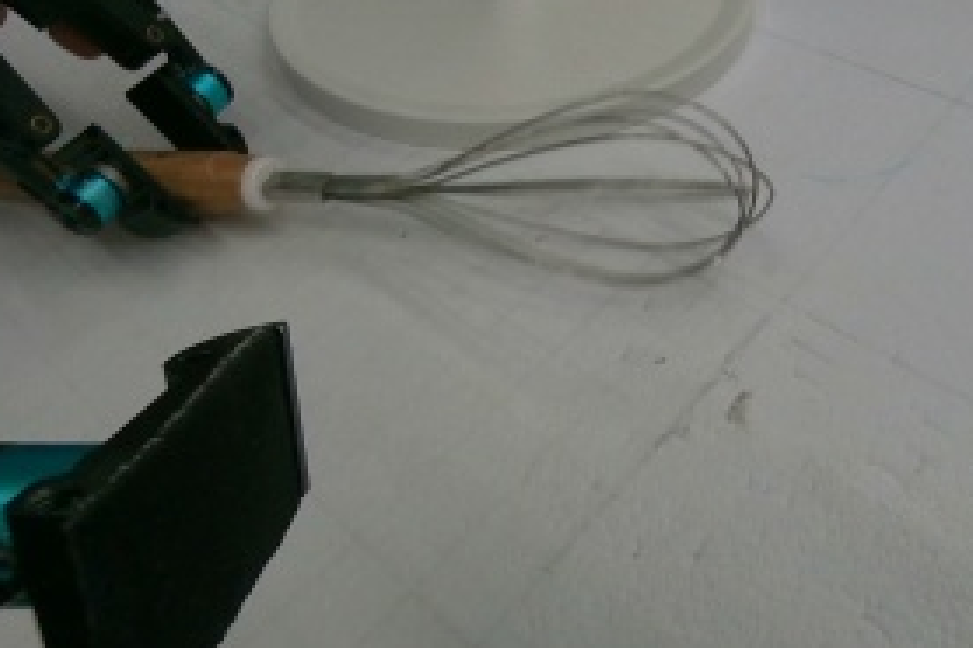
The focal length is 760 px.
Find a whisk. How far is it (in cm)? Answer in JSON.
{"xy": [631, 187], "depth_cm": 25.4}
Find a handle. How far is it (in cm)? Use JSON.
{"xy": [215, 180], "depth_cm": 23.2}
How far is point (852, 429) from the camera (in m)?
0.191
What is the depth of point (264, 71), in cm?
31.1
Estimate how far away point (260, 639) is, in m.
0.165
